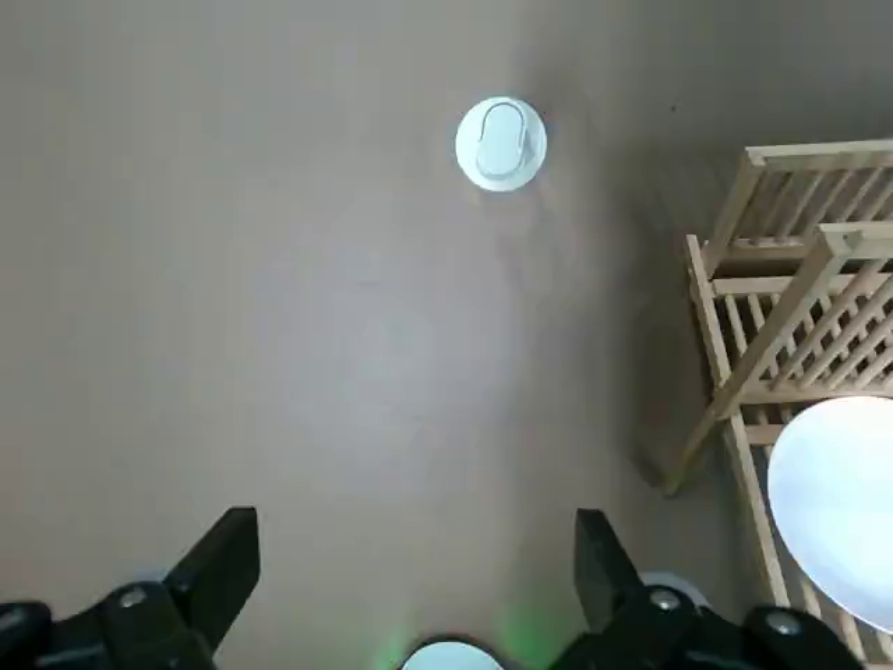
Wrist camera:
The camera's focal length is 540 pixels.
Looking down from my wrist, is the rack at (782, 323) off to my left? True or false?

false

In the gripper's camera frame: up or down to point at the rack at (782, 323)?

up

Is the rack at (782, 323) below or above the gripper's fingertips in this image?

above

